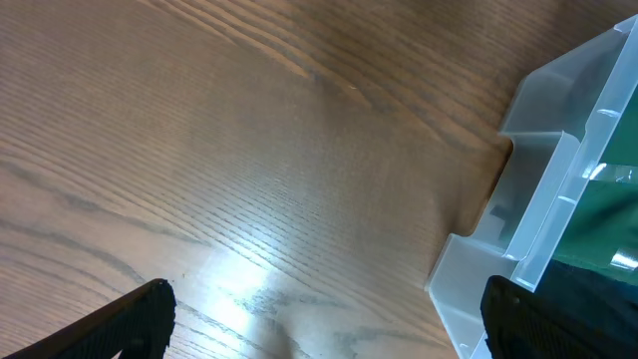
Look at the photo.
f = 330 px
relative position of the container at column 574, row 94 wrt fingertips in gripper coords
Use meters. right: 0.193 metres; up: 0.024 metres; forward: 0.176 metres
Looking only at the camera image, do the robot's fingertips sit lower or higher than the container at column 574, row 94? lower
